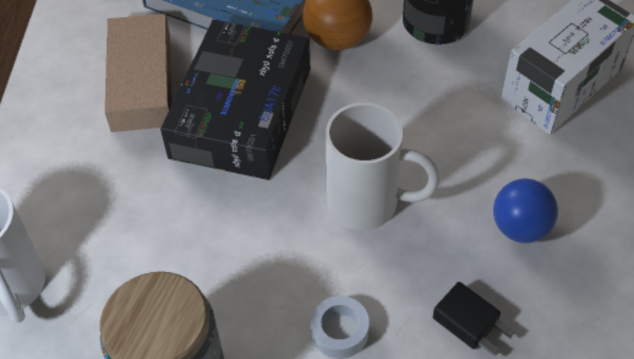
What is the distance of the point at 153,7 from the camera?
3.388 feet

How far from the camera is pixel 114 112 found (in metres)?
0.91

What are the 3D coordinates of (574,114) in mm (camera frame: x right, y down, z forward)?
(263, -66, 940)

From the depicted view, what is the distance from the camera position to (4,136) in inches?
36.92

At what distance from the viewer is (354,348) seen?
2.580 ft

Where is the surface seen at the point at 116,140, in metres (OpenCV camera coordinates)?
(-0.194, -0.039, 0.932)

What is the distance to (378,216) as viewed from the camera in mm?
852

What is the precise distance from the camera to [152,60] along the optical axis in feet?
3.11

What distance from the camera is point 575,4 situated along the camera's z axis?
924mm

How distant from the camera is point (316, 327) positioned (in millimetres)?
792

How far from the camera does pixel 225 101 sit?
89.5 centimetres

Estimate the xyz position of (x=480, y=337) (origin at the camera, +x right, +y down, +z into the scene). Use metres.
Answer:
(0.137, 0.132, 0.783)
